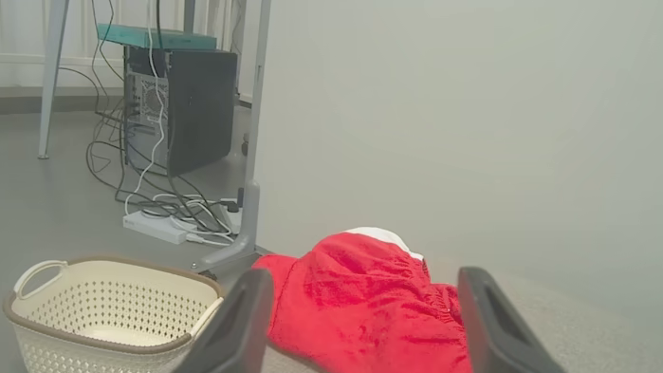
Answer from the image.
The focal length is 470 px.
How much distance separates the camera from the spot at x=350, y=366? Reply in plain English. From the lens, the spot at x=350, y=366 is about 330 millimeters away.
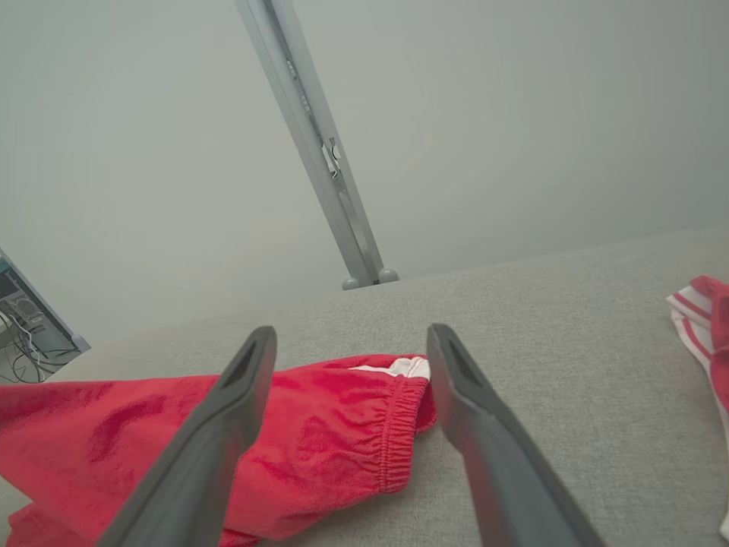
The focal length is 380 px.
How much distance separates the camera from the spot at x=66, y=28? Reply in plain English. From the lens, the spot at x=66, y=28 is about 600 millimeters away.
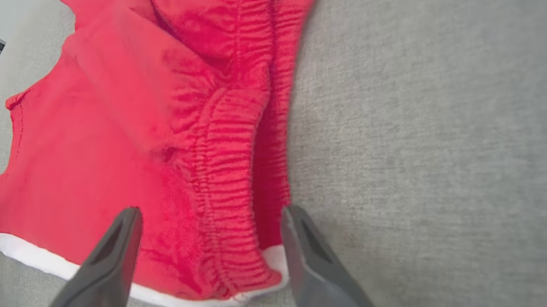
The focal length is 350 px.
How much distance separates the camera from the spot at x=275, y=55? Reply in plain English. From the lens, the spot at x=275, y=55 is about 133 millimeters away.
